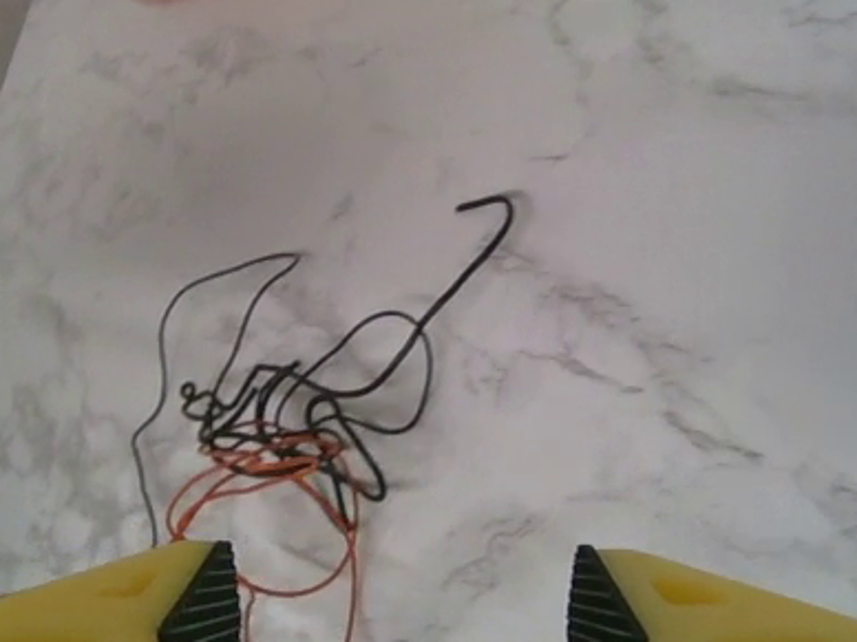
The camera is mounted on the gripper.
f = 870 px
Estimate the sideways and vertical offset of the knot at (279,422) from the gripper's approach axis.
2 inches to the left, 6 inches down.
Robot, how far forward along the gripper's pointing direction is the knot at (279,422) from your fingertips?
9 inches.
